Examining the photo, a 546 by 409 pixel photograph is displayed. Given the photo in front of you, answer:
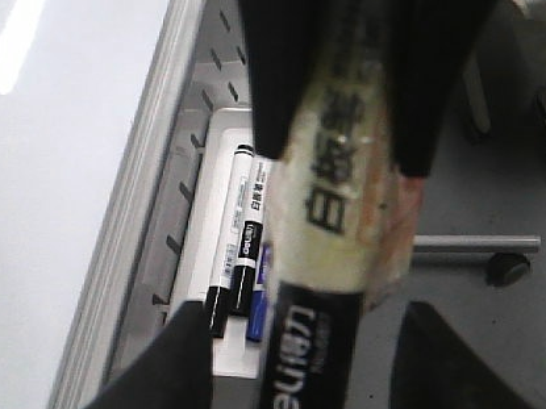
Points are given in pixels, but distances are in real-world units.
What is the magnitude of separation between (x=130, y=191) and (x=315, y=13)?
221mm

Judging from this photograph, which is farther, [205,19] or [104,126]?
[205,19]

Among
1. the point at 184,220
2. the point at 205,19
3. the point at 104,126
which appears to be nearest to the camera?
the point at 104,126

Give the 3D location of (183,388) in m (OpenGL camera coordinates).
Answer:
(-0.012, -0.025, -0.091)

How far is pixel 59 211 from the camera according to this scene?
28.5 cm

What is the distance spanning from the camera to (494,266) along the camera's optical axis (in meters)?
1.089

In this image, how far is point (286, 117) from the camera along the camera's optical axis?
10.2 centimetres

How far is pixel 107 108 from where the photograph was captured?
1.025ft

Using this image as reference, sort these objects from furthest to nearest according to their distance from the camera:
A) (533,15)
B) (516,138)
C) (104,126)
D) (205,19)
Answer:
(516,138)
(533,15)
(205,19)
(104,126)

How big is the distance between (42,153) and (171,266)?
0.165m

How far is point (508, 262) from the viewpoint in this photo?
1065 mm

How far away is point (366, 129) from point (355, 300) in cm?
2.7

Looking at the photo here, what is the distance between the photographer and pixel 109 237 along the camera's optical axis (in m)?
0.292

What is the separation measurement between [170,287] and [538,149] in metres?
0.960

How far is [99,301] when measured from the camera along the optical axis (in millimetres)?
281

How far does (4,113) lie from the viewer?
283 millimetres

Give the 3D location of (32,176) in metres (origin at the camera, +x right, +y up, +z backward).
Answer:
(-0.102, 0.012, -0.282)

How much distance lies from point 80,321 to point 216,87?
0.908 feet

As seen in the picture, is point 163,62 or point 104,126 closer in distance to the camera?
point 104,126

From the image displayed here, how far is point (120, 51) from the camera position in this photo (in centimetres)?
32.6

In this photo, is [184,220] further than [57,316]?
Yes

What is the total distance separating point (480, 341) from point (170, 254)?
0.771m

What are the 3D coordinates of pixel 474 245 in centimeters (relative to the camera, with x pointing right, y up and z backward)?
(32.9, -6.7, -105.4)
